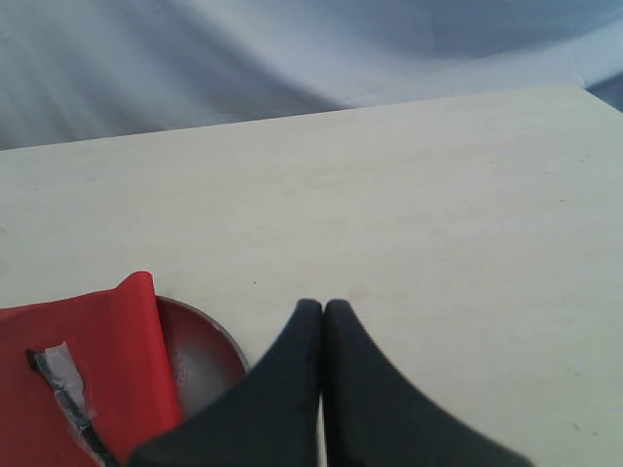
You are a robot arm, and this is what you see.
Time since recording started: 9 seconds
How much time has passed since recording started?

9 seconds have passed since recording started.

Pixel (494,385) or pixel (520,156), which one's closer?

pixel (494,385)

Could you estimate how far the spot at (91,375) is from the camera? I need it in centimeters.

31.9 cm

Check: pixel (248,119) nearer than 200 cm to camera?

yep

What is the depth separation between pixel (560,438) and the spot at (200,354), the farther of the two? I need it in centimeters.

4.9 cm

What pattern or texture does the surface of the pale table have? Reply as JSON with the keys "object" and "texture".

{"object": "table", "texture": "faint wood grain"}

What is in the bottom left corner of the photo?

It is a red item with a black and grey mark or piece on it, lying over a round grey metallic object.

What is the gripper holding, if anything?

Nothing visible

